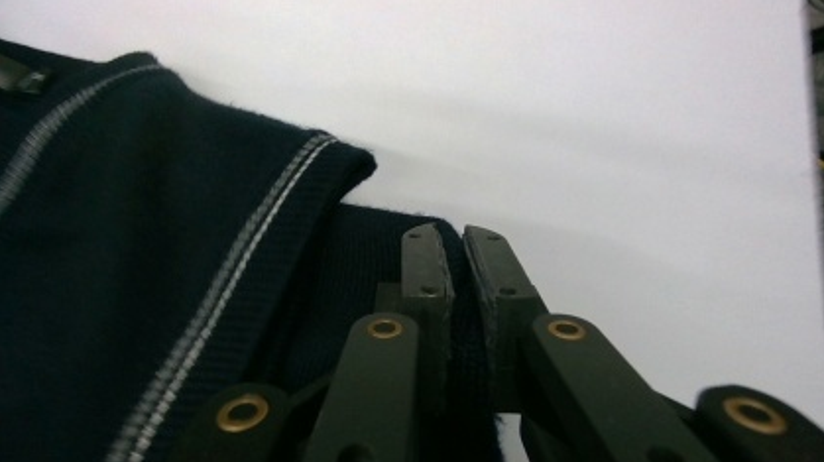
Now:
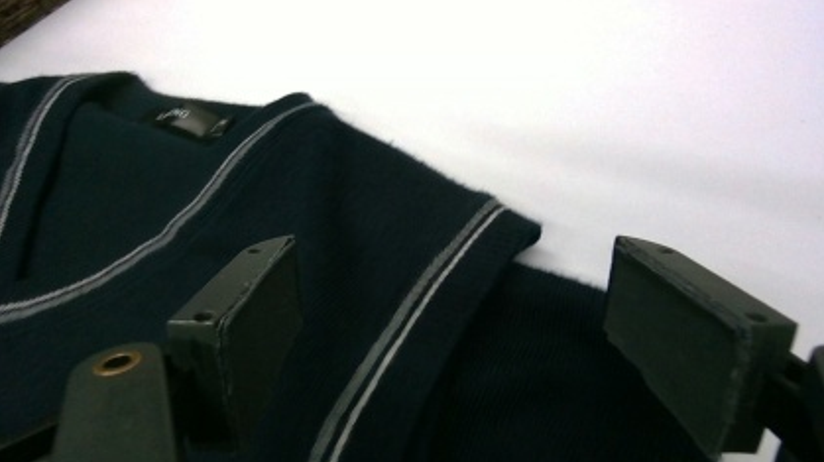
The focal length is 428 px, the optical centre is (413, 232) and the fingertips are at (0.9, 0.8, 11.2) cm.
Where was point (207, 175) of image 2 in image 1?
[14, 143]
